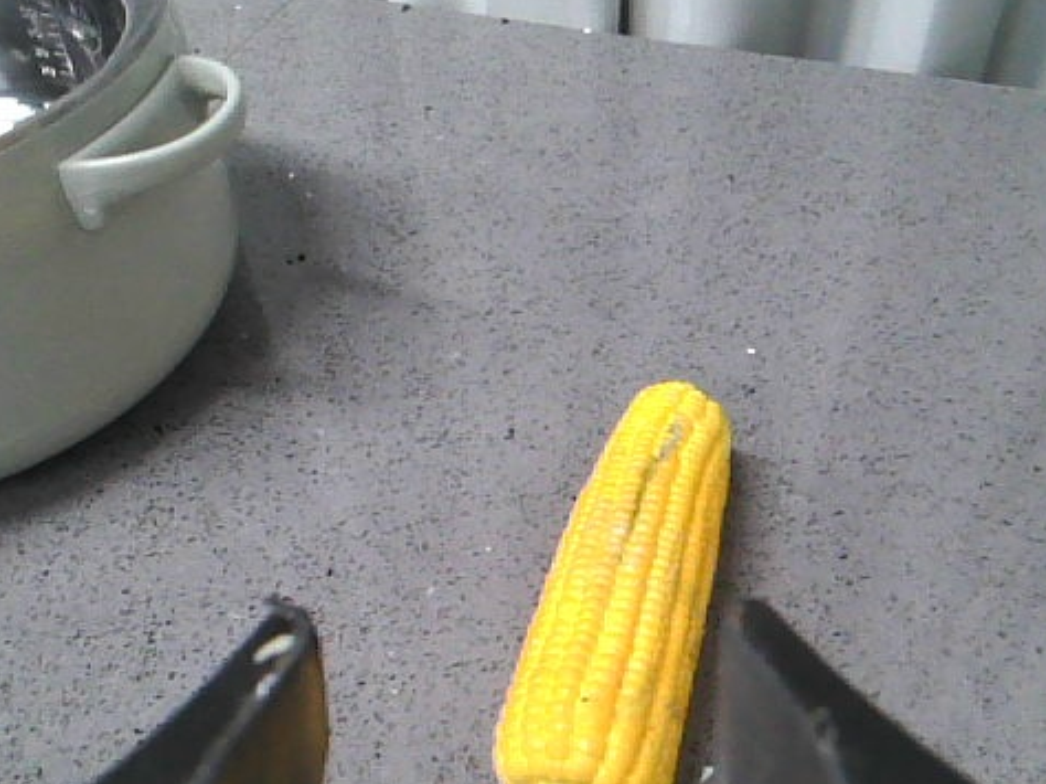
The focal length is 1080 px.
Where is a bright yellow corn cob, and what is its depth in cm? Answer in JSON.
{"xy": [601, 692], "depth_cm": 27.9}
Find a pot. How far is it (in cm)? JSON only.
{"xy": [20, 219], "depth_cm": 32.6}
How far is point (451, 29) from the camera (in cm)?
64.5
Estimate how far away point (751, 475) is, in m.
0.394
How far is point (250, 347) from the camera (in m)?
0.449
